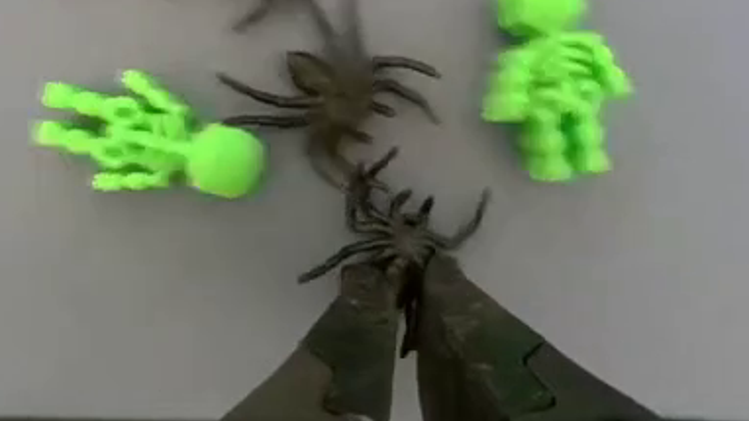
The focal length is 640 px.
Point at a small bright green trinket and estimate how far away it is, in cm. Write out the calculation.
Position in the image: (134, 132)
Edges: (36, 126), (255, 137)
Apparent size = sqrt((255 - 36)^2 + (137 - 126)^2) = 219 px
Actual size: about 3.3 cm
Distance = focal length * actual size / apparent size = 640 * 3.3 / 219 = 9.6 cm
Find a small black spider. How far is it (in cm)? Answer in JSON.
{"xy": [399, 245], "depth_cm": 10.2}
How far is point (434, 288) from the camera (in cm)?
9.1
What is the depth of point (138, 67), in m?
0.10
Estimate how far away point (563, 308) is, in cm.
10.5
